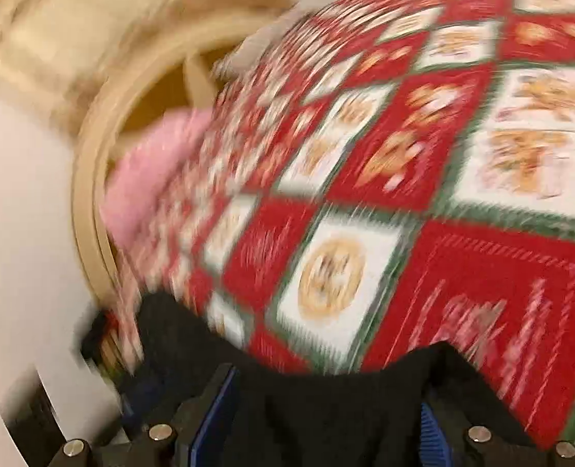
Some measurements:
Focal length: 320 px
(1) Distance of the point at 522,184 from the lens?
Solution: 11.8 cm
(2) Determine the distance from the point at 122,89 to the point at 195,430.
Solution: 169.0 cm
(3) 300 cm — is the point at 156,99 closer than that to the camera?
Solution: yes
